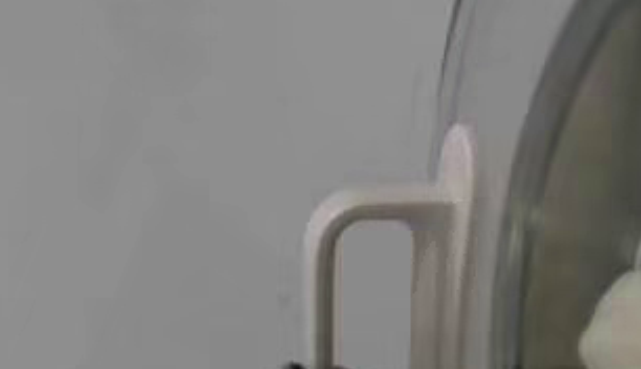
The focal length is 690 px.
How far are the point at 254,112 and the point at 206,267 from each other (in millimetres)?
126

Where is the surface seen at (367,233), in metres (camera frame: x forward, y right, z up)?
(0.543, 0.036, -0.039)

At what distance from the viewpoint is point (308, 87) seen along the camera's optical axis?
530 millimetres

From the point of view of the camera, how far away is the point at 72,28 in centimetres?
51.3

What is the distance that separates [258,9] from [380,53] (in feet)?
0.320

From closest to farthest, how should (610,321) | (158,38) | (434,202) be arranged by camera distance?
(434,202) → (610,321) → (158,38)

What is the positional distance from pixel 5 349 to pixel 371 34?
379mm

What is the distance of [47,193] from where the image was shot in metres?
0.521

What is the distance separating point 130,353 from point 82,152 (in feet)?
0.533

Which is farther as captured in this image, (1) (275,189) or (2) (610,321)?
(1) (275,189)

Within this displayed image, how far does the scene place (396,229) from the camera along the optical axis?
545mm

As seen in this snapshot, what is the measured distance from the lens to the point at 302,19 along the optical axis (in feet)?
1.722

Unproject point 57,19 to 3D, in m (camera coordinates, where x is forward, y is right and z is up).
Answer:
(0.513, -0.198, 0.123)

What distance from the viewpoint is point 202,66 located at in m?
0.522

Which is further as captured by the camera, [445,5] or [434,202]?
[445,5]

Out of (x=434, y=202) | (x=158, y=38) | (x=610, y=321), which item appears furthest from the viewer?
(x=158, y=38)

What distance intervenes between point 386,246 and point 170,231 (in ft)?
0.555

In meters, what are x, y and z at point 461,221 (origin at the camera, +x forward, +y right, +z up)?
(0.232, 0.047, -0.012)

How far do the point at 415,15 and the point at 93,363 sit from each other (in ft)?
1.212

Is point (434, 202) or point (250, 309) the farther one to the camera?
point (250, 309)

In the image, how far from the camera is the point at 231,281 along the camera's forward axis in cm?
53.6

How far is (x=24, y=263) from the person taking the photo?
52.4cm

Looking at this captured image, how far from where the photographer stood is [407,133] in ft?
1.766
